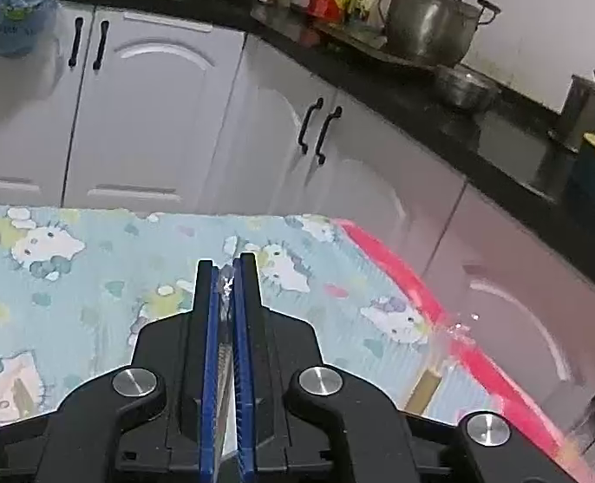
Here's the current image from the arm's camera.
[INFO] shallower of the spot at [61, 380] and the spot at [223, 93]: the spot at [61, 380]
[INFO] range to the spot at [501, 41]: 4.3 feet
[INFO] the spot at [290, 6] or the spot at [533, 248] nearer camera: the spot at [533, 248]
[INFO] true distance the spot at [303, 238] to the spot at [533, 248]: 1.0 feet
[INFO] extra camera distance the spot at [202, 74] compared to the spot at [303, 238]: 2.0 feet
